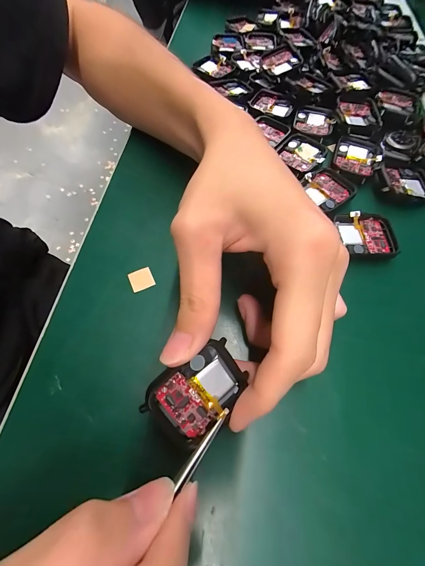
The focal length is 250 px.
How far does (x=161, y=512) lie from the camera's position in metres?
0.089

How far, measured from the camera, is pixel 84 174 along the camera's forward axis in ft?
4.103

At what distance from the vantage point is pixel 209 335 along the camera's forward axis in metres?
0.113

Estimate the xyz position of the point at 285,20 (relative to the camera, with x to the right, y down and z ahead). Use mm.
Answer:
(89, -321, 304)

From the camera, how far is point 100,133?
4.467 feet

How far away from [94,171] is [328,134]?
1305 mm

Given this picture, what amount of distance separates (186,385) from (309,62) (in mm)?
336

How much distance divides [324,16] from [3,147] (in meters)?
1.643

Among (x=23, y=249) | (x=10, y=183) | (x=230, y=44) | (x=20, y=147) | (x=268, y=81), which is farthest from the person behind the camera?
(x=20, y=147)

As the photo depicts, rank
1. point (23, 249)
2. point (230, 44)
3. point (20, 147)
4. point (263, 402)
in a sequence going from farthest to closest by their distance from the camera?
point (20, 147), point (23, 249), point (230, 44), point (263, 402)

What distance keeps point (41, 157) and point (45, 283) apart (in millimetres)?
1356

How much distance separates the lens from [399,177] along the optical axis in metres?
0.206

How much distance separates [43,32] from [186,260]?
0.780ft

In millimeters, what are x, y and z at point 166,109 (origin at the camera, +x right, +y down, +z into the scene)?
(-33, -125, 180)

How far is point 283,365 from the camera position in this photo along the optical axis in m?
0.104

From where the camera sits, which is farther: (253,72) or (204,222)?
(253,72)

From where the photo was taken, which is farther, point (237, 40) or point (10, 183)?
point (10, 183)

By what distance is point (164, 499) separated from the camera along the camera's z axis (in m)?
0.093

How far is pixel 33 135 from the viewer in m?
1.311

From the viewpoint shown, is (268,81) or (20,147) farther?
(20,147)

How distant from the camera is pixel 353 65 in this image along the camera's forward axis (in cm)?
26.1

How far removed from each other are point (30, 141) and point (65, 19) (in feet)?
4.870

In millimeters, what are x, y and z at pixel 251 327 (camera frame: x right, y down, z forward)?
(23, 26, 147)
